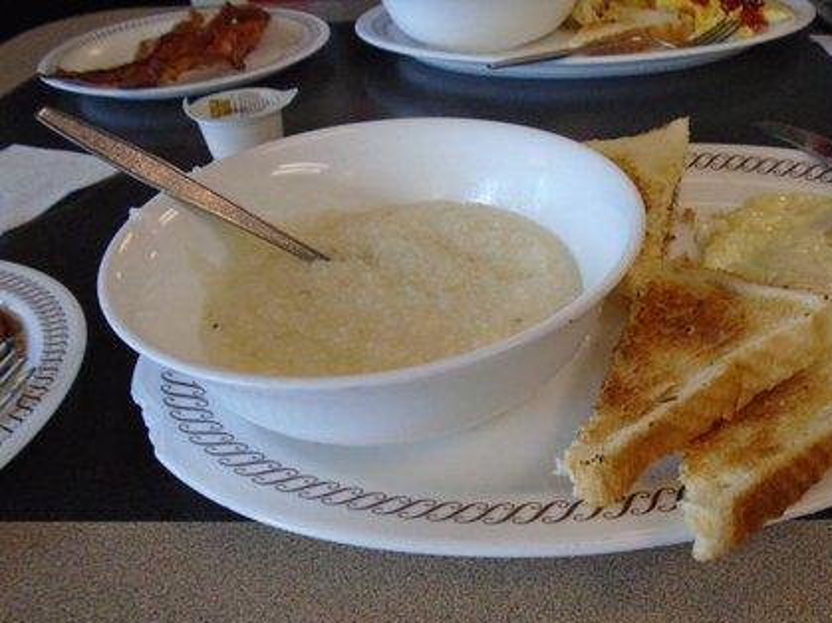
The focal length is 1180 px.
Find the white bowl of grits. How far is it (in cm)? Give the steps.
Pixel: (390, 282)
Endpoints: (108, 318), (640, 235)
Size in the image = sqrt((640 - 108)^2 + (318 - 235)^2) = 538 px
True size: about 15.8 cm
Distance = focal length * true size / size in the image = 1180 * 15.8 / 538 = 34.7 cm
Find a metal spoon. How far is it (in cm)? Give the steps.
Pixel: (169, 179)
Endpoints: (38, 112), (326, 258)
Size in the image = sqrt((326 - 38)^2 + (258 - 112)^2) = 323 px
True size: about 9.7 cm
Distance = focal length * true size / size in the image = 1180 * 9.7 / 323 = 35.4 cm
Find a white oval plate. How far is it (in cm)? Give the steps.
Pixel: (128, 36)
Endpoints: (38, 66), (326, 42)
Size in the image = sqrt((326 - 38)^2 + (66 - 42)^2) = 289 px
True size: about 15.9 cm
Distance = focal length * true size / size in the image = 1180 * 15.9 / 289 = 64.9 cm
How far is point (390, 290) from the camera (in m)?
0.348
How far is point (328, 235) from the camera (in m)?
0.380
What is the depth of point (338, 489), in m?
0.301
